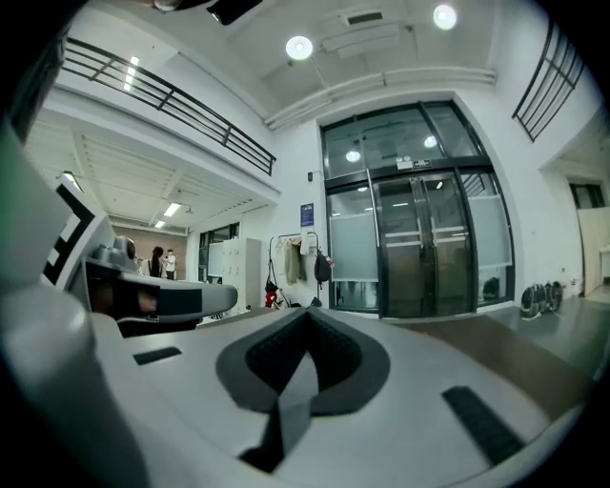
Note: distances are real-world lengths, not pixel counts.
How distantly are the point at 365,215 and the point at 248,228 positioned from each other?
2.756 meters

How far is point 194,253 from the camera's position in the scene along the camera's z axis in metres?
5.352

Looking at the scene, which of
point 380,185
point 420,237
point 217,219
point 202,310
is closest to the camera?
point 202,310

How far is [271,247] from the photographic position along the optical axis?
2.740 m

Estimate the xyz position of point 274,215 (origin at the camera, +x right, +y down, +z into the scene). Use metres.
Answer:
(-0.741, -0.507, 3.106)

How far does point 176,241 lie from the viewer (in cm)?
510.4

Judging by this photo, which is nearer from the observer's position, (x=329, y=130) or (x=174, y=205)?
(x=174, y=205)

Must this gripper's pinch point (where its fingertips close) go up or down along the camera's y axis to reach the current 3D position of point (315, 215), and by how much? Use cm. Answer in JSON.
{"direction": "up", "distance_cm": 47.2}

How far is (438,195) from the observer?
1.843 m

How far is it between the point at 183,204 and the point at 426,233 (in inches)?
189.09

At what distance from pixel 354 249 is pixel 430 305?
1.615 metres

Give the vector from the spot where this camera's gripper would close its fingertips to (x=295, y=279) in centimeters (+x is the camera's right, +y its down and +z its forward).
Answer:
(-17.3, 58.3, 206.8)

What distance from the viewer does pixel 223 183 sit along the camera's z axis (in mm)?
2093

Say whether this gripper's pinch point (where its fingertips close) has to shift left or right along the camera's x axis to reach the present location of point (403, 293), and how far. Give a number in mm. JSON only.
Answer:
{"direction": "right", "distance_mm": 1570}

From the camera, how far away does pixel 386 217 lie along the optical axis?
227.7 cm

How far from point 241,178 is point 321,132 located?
238.2 cm

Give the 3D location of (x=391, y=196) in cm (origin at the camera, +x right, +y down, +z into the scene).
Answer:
(146.3, -73.4, 225.7)

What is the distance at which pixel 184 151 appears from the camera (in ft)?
4.437

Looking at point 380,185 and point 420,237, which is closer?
point 420,237

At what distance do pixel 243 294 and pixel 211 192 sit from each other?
2.371 metres

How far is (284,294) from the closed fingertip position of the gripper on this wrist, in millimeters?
2532

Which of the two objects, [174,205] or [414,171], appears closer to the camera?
[414,171]

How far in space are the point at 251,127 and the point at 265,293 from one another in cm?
383.1

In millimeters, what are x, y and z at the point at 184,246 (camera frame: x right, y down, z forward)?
(-5645, 351, 5404)

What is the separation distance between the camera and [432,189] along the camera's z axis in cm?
190.2

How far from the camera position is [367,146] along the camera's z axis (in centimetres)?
259.3

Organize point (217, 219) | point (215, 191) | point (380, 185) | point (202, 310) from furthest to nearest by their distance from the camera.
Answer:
point (217, 219)
point (215, 191)
point (380, 185)
point (202, 310)
